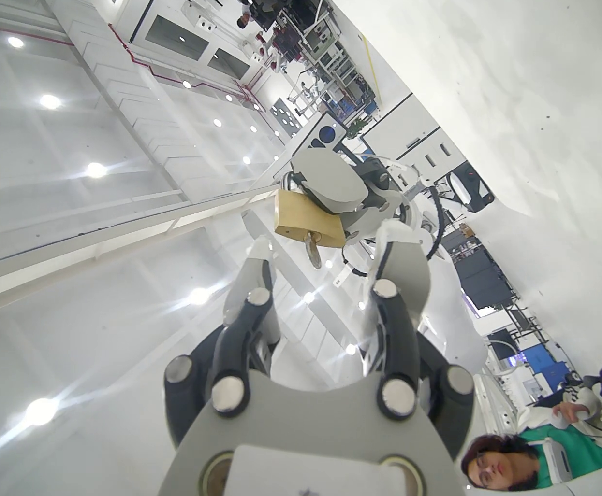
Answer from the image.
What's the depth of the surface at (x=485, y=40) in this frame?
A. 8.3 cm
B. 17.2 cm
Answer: B.
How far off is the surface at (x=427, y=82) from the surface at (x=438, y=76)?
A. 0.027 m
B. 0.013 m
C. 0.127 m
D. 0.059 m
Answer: D.
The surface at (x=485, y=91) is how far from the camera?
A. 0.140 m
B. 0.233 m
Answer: B.
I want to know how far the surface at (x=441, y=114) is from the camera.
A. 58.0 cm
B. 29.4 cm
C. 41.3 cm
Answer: C.
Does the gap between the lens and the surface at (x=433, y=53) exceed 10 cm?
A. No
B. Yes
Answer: B.
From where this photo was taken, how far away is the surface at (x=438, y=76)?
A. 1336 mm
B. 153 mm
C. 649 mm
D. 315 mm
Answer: D.
